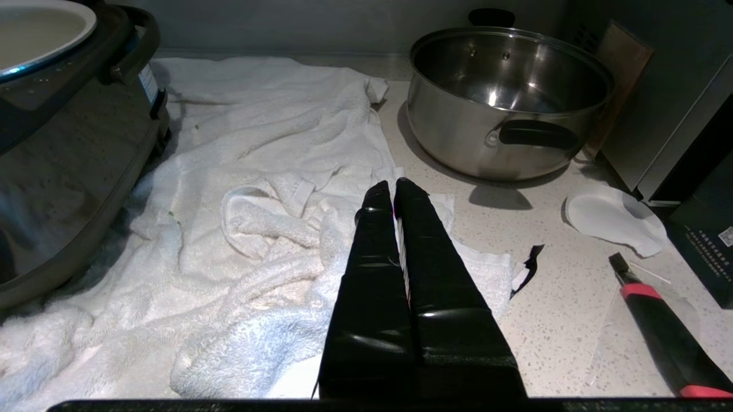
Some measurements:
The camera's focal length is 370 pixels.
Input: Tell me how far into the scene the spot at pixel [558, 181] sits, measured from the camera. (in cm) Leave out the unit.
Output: 49.4
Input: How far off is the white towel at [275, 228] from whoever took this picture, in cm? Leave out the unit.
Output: 38.3
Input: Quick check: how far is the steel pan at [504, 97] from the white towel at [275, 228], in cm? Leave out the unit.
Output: 40.7
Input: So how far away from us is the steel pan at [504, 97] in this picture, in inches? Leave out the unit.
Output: 22.5
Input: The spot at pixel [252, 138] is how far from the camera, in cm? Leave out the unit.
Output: 50.2
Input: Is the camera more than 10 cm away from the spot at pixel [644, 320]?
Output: Yep.
